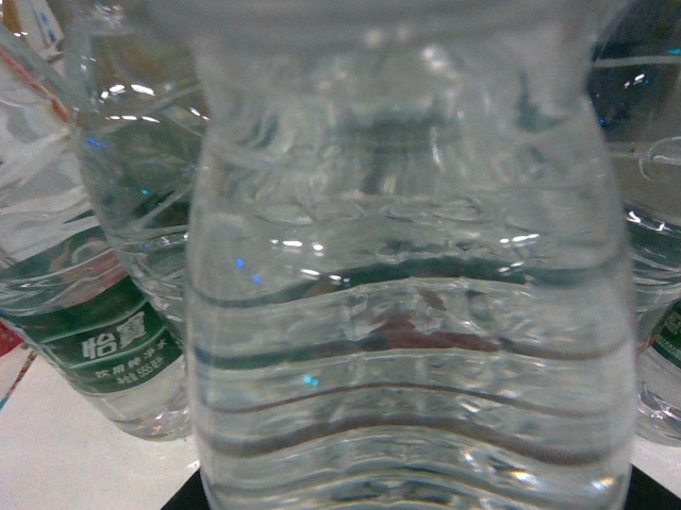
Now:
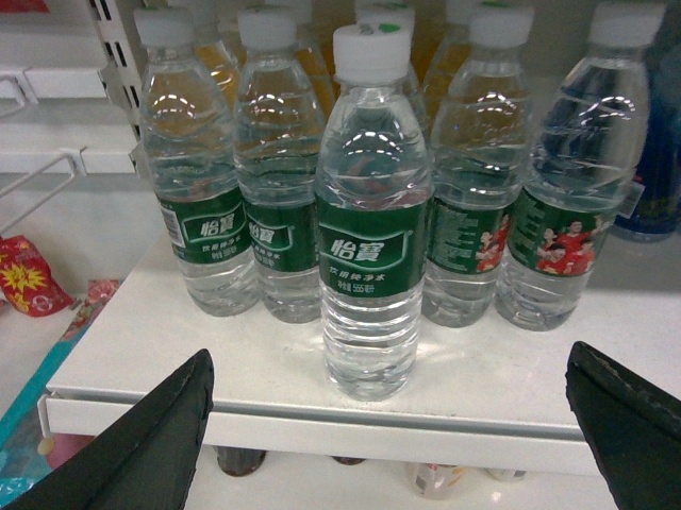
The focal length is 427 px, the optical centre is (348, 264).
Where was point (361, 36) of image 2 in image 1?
out of view
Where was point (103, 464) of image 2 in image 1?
on the gripper
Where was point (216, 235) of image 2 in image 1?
[115, 353]
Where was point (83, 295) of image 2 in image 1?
hidden
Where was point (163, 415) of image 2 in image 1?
on the gripper
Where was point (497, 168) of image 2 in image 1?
out of view
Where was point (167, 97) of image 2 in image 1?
out of view
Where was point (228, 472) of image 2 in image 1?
out of view
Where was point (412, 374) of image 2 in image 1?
out of view
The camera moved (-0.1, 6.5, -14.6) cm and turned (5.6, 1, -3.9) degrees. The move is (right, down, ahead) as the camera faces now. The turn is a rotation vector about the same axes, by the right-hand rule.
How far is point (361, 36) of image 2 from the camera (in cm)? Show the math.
In image 1: out of view, so can't triangulate
Depth by eye ~ 16.5 cm
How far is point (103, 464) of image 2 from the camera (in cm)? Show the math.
In image 1: it moves with the camera, so can't triangulate
Depth by eye ~ 6.6 cm
